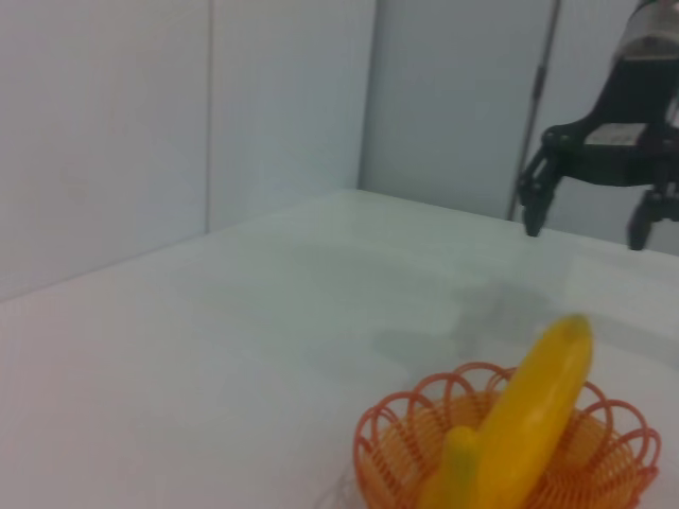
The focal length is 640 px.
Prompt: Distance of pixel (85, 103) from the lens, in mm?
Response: Somewhere near 594 mm.

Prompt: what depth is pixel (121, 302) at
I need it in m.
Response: Maybe 0.597 m.

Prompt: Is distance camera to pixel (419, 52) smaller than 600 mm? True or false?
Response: false

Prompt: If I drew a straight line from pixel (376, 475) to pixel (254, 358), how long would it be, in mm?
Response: Approximately 182 mm.

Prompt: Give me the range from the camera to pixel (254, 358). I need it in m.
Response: It's 0.518 m away.

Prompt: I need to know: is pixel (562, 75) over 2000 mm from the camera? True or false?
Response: false

